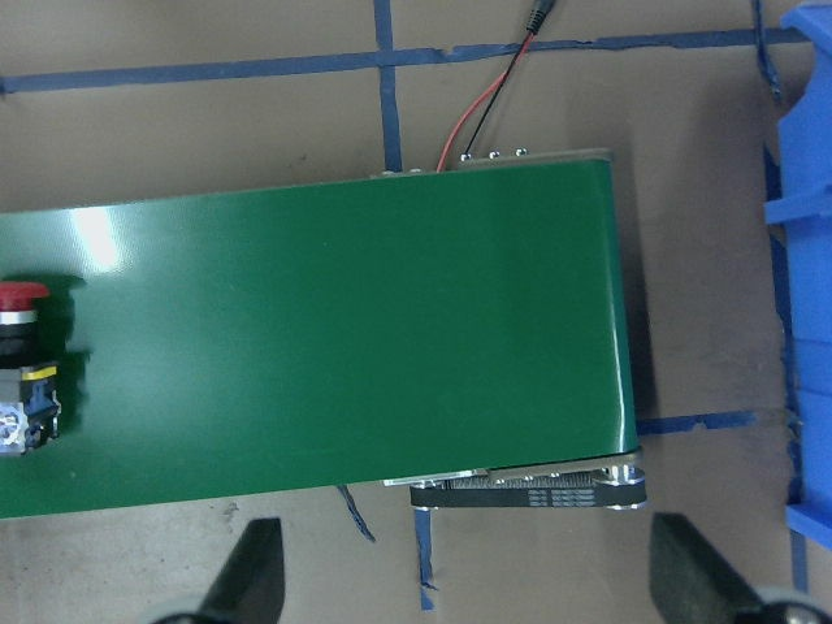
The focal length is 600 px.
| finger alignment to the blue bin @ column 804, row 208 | 0.20 m to the right, then 0.10 m up |
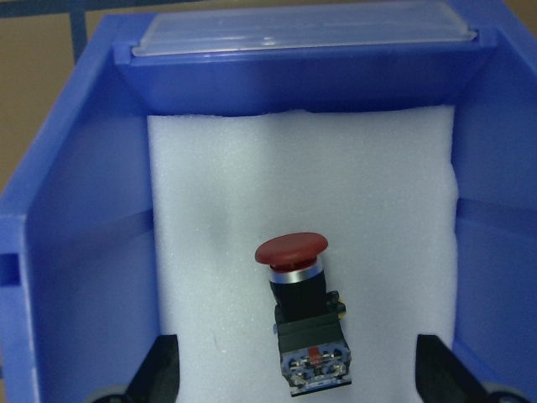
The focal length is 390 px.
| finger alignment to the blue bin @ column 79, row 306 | 0.08 m to the left, then 0.02 m up |
